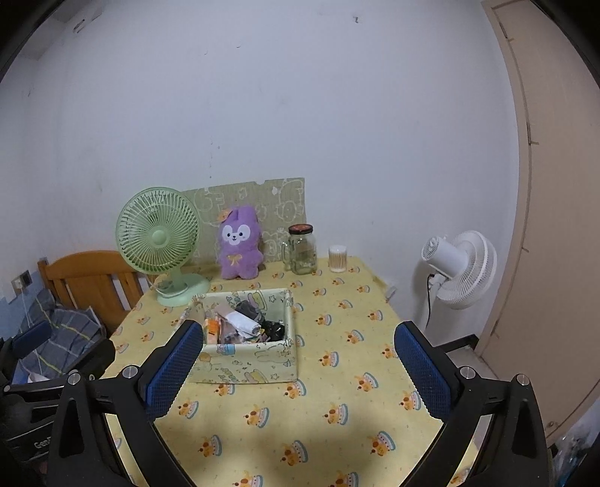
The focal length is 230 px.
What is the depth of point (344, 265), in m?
0.70
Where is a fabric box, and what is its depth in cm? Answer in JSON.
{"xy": [272, 360], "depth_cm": 31.4}
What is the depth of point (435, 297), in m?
0.73
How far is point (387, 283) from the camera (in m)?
0.87
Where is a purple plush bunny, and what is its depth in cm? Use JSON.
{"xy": [240, 256], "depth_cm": 67.1}
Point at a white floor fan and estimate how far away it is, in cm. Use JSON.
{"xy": [465, 262], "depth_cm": 63.1}
